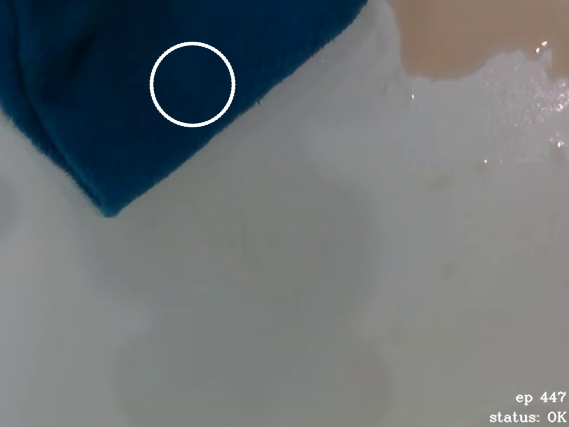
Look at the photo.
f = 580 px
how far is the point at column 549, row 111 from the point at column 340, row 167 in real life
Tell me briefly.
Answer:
Roughly 3.6 inches in a straight line.
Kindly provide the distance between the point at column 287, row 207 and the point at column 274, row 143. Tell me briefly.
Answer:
About 1.1 inches, straight-line.
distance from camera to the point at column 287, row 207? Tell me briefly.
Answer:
About 9.5 inches.
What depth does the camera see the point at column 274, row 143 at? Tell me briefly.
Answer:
About 9.4 inches.
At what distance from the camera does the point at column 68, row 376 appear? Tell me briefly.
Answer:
About 9.4 inches.
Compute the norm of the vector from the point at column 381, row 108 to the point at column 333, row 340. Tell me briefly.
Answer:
Around 3.9 inches.
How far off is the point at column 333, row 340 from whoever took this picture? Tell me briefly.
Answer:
9.9 inches or so.
